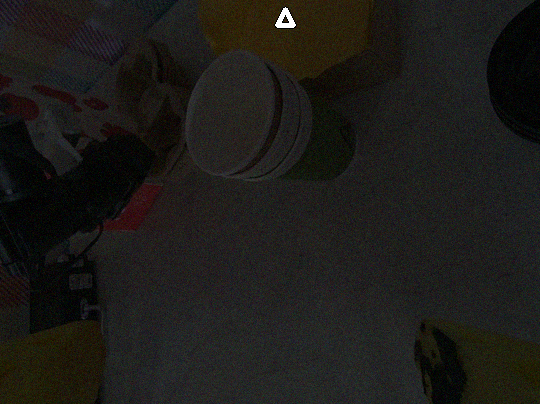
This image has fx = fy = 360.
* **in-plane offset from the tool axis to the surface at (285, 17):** 1.2 inches to the right, 3.1 inches up
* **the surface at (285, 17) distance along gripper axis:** 13.4 inches
